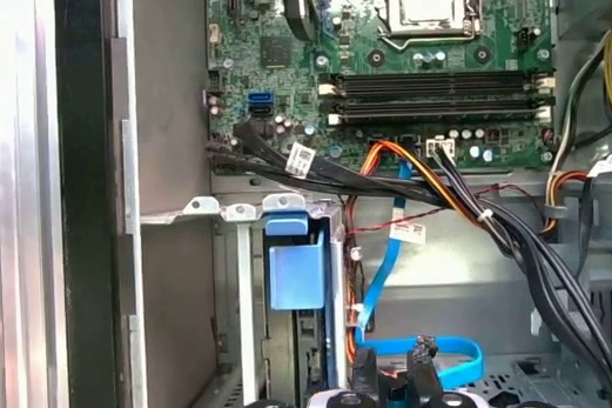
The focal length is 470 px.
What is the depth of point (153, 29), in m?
0.249
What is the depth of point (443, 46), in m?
0.328
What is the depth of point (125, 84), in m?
0.179
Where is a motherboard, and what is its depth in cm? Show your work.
Pixel: (369, 20)
Edges: (207, 34), (551, 34)
Apparent size = 551 − 207 = 344 px
True size ≈ 24.2 cm
Depth = focal length × true size / apparent size = 470 × 24.2 / 344 = 33.1 cm
